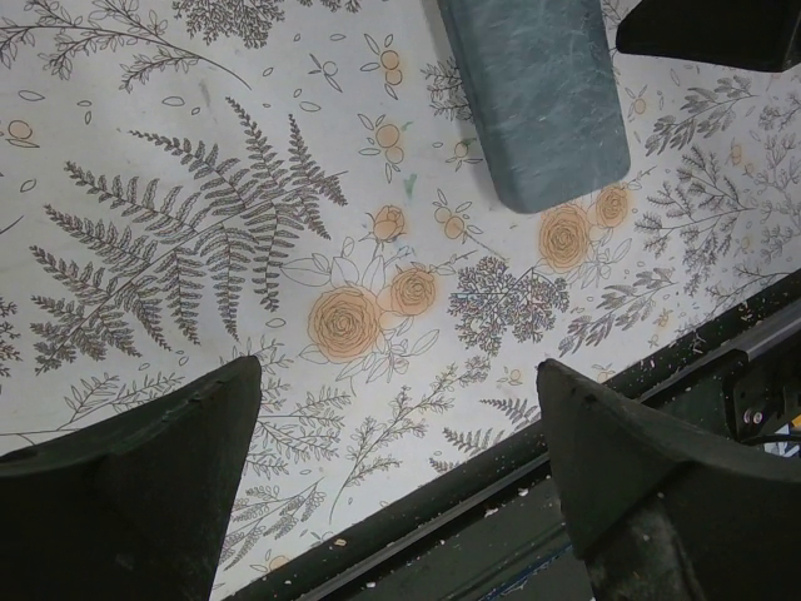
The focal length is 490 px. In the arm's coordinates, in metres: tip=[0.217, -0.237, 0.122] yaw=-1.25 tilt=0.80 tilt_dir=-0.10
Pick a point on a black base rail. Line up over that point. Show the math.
Black base rail: at (523, 523)
Going straight down, the gripper lands at: (313, 312)
Gap right in the picture ≈ 0.142 m
Gap up in the picture ≈ -0.154 m
Picture right, in the arm's axes = (cos(yaw), sin(yaw)) = (cos(-1.25), sin(-1.25)) = (0.315, -0.949)
Picture up, in the arm's axes = (-sin(yaw), cos(yaw)) = (0.949, 0.315)
Move = gap right × picture right + gap up × picture up = 0.142 × (0.315, -0.949) + (-0.154) × (0.949, 0.315) = (-0.101, -0.183) m
Target = tip + move = (0.217, -0.237) + (-0.101, -0.183) = (0.116, -0.420) m
Distance to move = √((-0.101)² + (-0.183)²) = 0.209 m
Lined up to begin with (within 0.02 m)? 0.209 ≥ 0.02, so no
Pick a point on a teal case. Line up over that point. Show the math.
Teal case: at (538, 100)
Going straight down, the gripper lands at: (313, 312)
Gap right in the picture ≈ 0.103 m
Gap up in the picture ≈ 0.106 m
Picture right, in the arm's axes = (cos(yaw), sin(yaw)) = (cos(-1.25), sin(-1.25)) = (0.315, -0.949)
Picture up, in the arm's axes = (-sin(yaw), cos(yaw)) = (0.949, 0.315)
Move = gap right × picture right + gap up × picture up = 0.103 × (0.315, -0.949) + 0.106 × (0.949, 0.315) = (0.133, -0.064) m
Target = tip + move = (0.217, -0.237) + (0.133, -0.064) = (0.350, -0.301) m
Distance to move = √(0.133² + (-0.064)²) = 0.148 m
Lined up to begin with (within 0.02 m)? 0.148 ≥ 0.02, so no
